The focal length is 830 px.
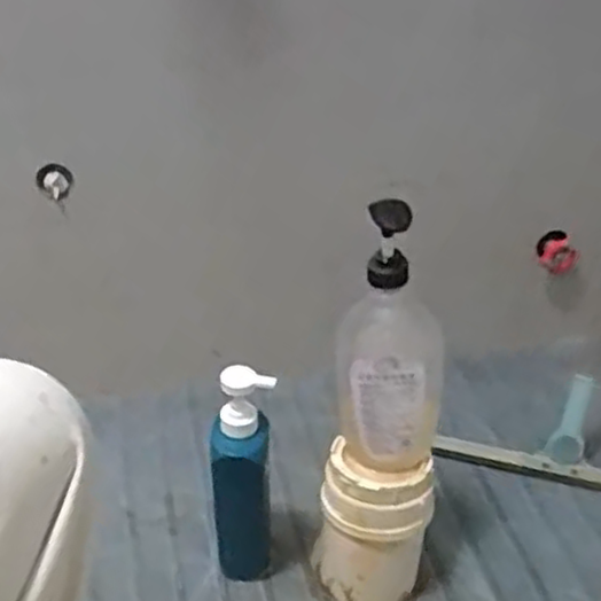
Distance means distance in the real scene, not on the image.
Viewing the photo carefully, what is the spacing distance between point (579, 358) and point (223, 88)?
68.1cm

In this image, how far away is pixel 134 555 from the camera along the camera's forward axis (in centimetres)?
90.3

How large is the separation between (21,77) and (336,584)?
0.648m

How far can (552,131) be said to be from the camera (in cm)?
108.8

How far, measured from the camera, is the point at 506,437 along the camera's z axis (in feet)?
3.607

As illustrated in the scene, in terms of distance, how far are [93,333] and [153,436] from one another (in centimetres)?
15.5

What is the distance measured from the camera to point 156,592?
864 mm

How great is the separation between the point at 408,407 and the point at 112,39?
474 mm

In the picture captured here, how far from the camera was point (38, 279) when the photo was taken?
1.033 m

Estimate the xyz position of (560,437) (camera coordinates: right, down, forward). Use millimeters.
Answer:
(315, 171, 1016)

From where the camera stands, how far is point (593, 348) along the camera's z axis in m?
1.231

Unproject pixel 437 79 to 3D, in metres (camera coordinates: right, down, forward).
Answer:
(0.168, -0.265, 1.123)

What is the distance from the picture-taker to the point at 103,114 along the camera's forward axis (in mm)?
927

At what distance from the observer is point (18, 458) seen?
428 mm

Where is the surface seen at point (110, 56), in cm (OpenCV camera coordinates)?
(-19.6, -24.1, 89.6)

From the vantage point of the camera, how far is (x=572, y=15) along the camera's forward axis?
927mm

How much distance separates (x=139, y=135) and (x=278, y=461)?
1.400ft

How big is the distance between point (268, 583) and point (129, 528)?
178mm
